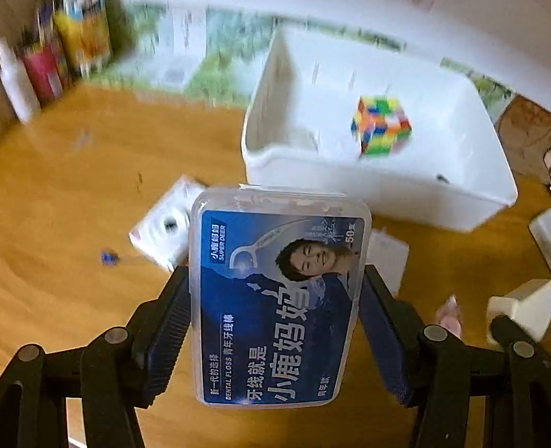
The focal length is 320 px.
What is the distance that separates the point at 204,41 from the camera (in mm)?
432

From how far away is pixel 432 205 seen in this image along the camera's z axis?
31.0cm

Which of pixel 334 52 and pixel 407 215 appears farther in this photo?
pixel 334 52

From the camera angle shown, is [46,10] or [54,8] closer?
[46,10]

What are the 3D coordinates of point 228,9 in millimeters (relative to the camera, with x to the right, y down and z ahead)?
(-69, -306, 380)

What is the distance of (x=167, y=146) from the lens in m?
0.36

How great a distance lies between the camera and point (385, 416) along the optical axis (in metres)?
0.24

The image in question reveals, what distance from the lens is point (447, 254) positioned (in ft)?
1.10

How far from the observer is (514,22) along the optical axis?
0.949ft

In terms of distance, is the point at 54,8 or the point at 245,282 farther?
the point at 54,8

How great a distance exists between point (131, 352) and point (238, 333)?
0.134 feet

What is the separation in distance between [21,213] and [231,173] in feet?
0.86

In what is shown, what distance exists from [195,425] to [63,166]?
0.33 meters

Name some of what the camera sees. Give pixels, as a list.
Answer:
- clear dental floss box (279, 299)

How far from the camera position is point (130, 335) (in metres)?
0.08

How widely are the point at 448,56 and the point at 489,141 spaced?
0.486 feet

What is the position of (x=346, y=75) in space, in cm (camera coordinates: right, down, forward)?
(10.8, -22.1, 43.4)

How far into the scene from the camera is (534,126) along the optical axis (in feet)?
1.40
